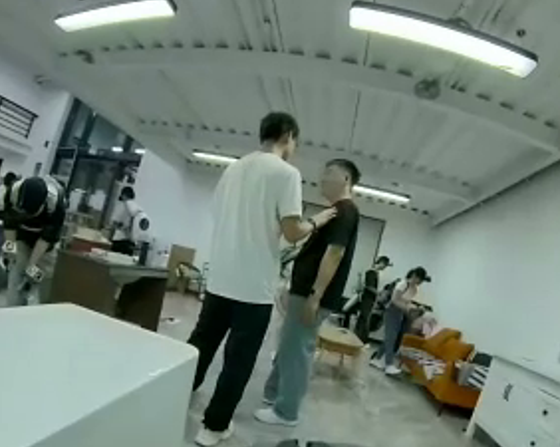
Depth estimate for the point at (388, 110), please.
1) 10.4 feet
2) 6.6 feet
Answer: 1
The point at (449, 165) vs the point at (261, 30): is the first one farther from the camera?
1) No
2) Yes
Answer: 2
Say the depth of the point at (487, 120).
1) 7.8 feet
2) 13.8 feet
Answer: 1
please estimate depth for the point at (245, 58)
1) 9.3 feet
2) 18.3 feet
Answer: 1
What's the camera depth reading for the point at (501, 233)?
1) 10.8 feet
2) 2.3 feet
3) 4.9 feet
4) 1.0 feet
Answer: 1
How far off is the point at (60, 392) from whoever took this picture?
1) 1.7 feet
2) 3.6 feet
3) 2.5 feet
Answer: 1
